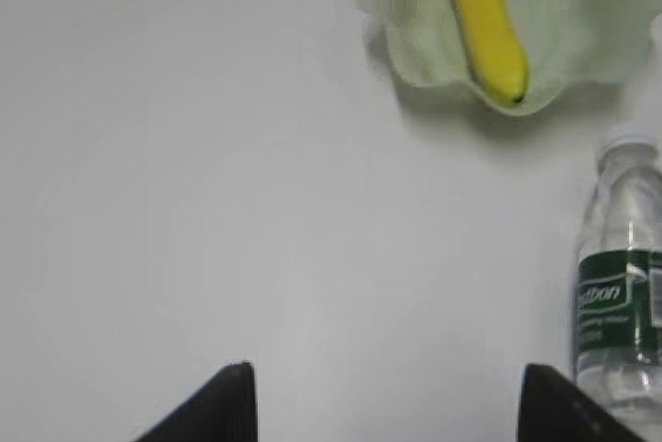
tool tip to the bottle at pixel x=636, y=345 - 20.7 cm
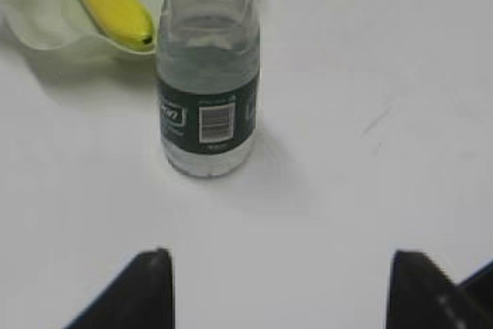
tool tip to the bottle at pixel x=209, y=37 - 25.7 cm
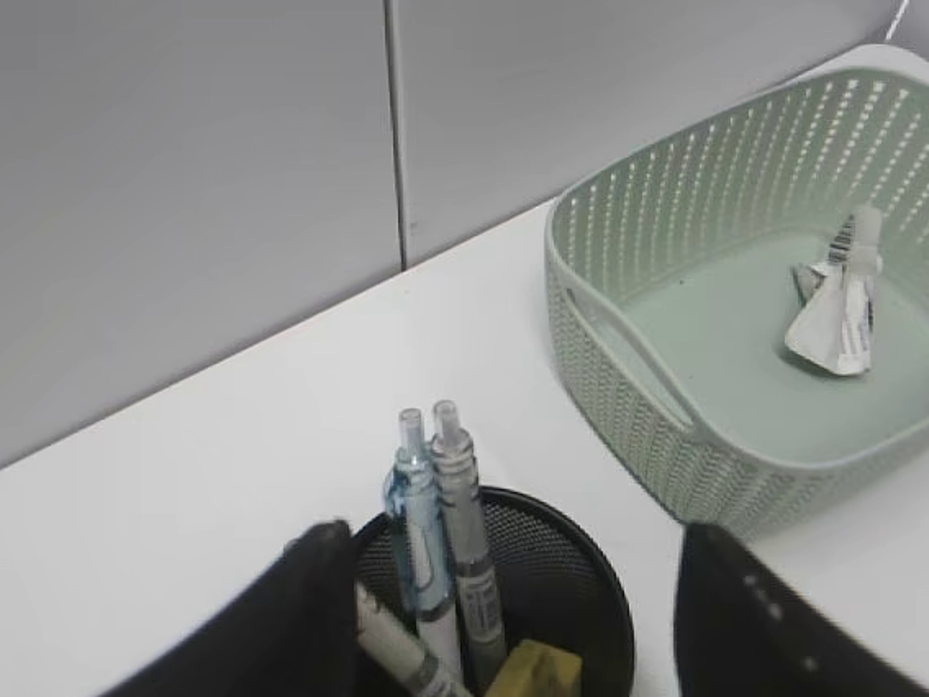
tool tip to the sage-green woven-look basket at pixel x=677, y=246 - 29.6 cm
